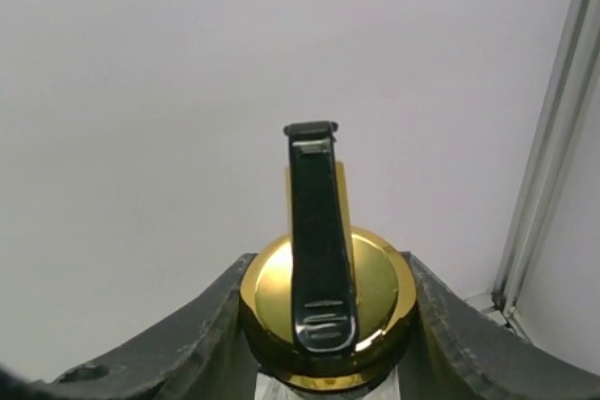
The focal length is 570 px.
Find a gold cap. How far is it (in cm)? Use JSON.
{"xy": [327, 283], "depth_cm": 10.6}
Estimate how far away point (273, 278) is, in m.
0.118
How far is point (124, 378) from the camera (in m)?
0.071
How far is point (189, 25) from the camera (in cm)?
38.4
